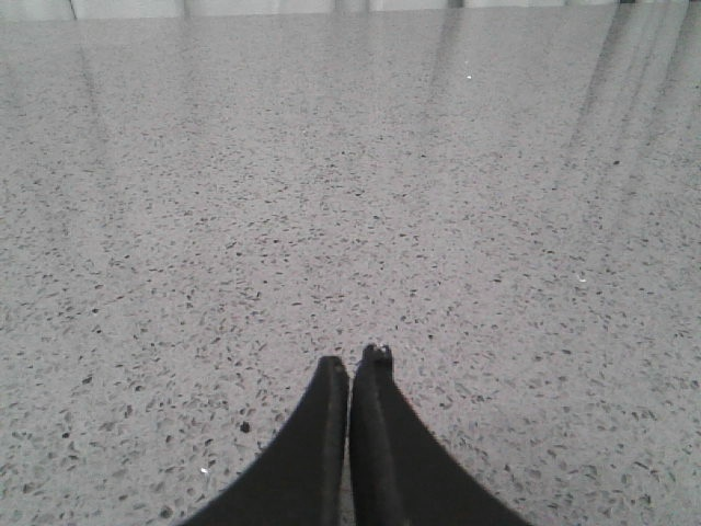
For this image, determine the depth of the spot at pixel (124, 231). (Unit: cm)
Looking through the camera, the spot at pixel (124, 231) is about 23.8 cm away.

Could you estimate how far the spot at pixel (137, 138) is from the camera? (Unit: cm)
The depth of the spot at pixel (137, 138) is 31.8 cm.

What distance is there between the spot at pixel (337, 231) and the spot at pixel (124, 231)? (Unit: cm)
The distance of the spot at pixel (337, 231) from the spot at pixel (124, 231) is about 9.3 cm.

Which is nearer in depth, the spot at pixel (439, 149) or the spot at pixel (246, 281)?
Of the two, the spot at pixel (439, 149) and the spot at pixel (246, 281), the one nearest the camera is the spot at pixel (246, 281).

